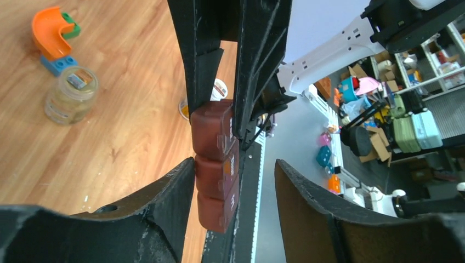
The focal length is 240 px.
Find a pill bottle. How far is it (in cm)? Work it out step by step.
Position in the image: (70, 101)
Edge pixels: (56, 85), (90, 108)
Size in pixels = √((90 - 56)² + (108 - 85)²) = 41 px
Physical size ≈ 4.8 cm
Depth = focal length · physical size / size in pixels = 240 · 4.8 / 41 = 28.1 cm
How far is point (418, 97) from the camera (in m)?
3.843
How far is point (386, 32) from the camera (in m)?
0.371
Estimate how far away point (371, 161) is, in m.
3.536
